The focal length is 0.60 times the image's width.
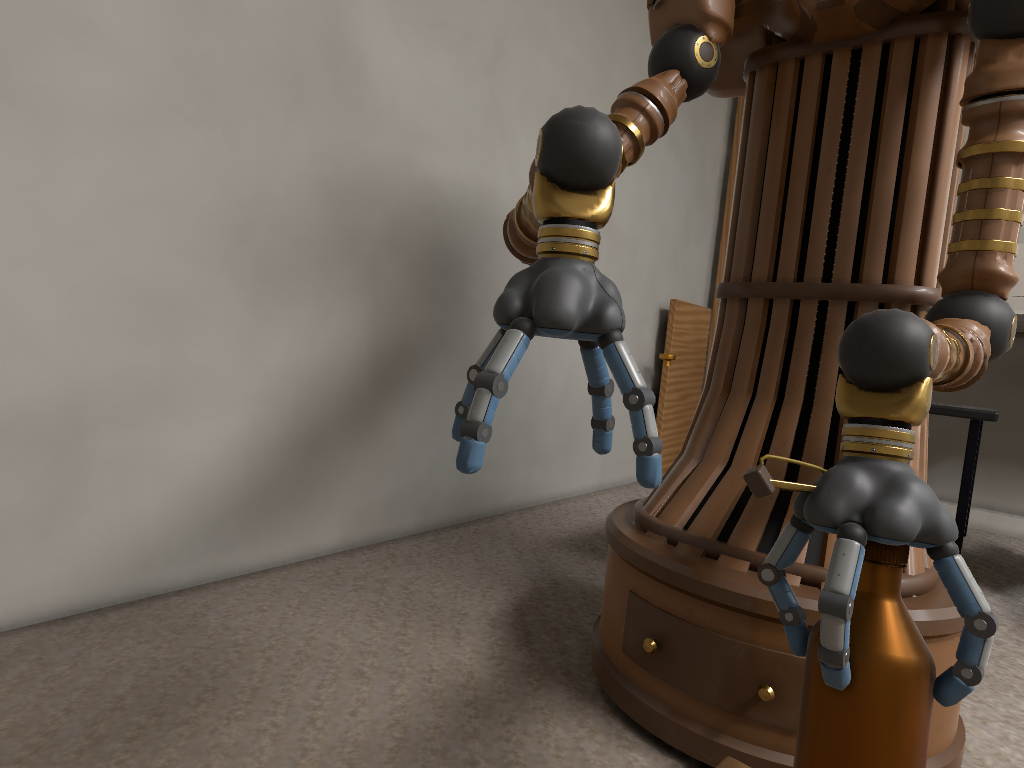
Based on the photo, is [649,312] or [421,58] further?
[649,312]

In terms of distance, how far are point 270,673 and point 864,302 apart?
1.15m

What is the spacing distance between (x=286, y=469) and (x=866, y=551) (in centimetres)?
123.5

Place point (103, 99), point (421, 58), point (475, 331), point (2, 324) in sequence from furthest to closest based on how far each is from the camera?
point (475, 331) → point (421, 58) → point (103, 99) → point (2, 324)

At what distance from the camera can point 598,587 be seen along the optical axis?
5.081ft

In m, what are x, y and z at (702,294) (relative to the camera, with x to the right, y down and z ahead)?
(0.991, -0.465, 3.266)

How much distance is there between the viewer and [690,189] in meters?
3.00

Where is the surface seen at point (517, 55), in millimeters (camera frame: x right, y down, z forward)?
(17, -1004, 1920)

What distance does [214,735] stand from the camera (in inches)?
33.87

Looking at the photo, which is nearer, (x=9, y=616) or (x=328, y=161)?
(x=9, y=616)

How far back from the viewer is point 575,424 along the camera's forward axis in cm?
243.7

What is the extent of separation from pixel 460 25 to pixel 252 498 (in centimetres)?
135.3

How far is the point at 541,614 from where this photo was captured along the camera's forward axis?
1358 millimetres

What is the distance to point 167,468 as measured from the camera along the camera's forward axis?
4.104ft

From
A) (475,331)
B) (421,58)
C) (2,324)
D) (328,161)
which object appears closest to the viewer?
(2,324)

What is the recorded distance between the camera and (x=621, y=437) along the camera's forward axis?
2.75m

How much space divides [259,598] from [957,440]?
9.412 feet

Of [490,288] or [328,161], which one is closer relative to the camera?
[328,161]

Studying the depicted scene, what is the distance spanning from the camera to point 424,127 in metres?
1.67

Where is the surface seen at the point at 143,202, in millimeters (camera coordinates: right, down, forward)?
(-681, -335, 1160)

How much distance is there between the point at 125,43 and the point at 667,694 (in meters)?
1.41

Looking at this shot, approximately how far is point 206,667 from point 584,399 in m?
1.69

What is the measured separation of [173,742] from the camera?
838 millimetres
